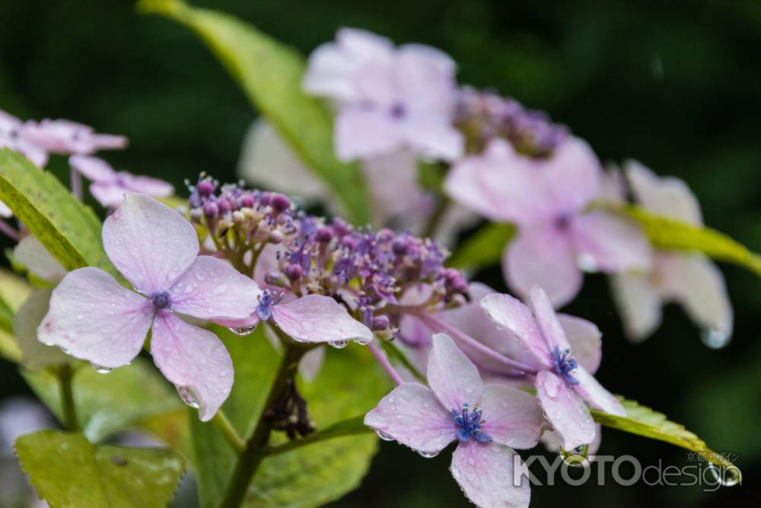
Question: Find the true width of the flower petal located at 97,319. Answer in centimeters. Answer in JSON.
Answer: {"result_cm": 1.5}

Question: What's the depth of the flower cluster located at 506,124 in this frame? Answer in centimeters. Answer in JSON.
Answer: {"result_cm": 34.3}

